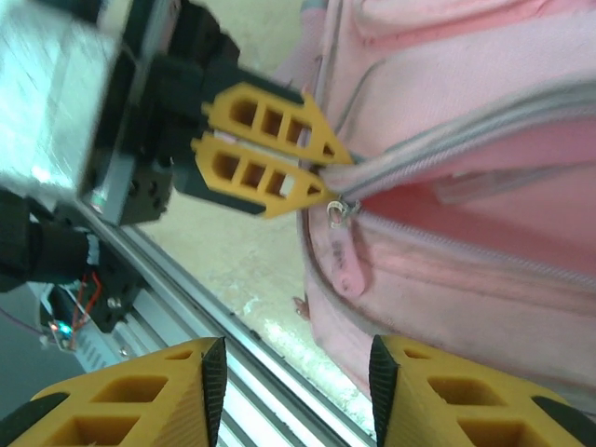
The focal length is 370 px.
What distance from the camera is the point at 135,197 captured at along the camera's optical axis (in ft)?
0.46

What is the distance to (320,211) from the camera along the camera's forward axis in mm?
165

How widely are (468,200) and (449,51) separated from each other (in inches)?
3.15

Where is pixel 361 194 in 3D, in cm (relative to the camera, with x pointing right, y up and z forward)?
(2.5, 1.2, 14.9)

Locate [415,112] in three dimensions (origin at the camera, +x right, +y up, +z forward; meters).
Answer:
(0.060, 0.057, 0.188)

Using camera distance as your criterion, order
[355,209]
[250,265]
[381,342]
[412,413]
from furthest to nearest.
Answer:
[250,265] → [355,209] → [381,342] → [412,413]

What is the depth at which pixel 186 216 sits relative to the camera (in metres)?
0.38

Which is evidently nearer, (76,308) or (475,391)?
(475,391)

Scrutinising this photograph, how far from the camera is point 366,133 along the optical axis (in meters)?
0.20

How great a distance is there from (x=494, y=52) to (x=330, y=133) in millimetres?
98

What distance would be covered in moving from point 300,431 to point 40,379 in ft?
1.14

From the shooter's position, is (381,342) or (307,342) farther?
(307,342)

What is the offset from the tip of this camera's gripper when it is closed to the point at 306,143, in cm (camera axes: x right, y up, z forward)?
(0.2, 6.9, 6.0)

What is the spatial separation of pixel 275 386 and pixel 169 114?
0.23m

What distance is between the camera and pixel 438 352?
0.08 m

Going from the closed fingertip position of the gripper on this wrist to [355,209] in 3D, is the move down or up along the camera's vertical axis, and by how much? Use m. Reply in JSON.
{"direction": "up", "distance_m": 0.041}

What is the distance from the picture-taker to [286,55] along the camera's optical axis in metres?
0.36

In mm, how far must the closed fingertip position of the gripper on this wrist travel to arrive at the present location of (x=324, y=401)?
203

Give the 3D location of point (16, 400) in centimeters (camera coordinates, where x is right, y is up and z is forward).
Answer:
(-34.4, -21.7, 43.8)

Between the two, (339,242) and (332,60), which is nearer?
(339,242)

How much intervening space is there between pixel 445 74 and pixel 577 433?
174 mm

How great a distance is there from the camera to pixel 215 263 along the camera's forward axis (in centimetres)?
34.5

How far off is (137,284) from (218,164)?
0.925 ft

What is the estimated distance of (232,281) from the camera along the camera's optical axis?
0.33 metres

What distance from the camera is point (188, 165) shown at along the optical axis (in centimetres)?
14.1

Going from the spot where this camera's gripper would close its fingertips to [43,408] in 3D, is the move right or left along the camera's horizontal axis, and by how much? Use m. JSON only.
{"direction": "left", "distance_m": 0.043}

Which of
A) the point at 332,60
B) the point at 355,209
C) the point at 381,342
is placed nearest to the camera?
the point at 381,342
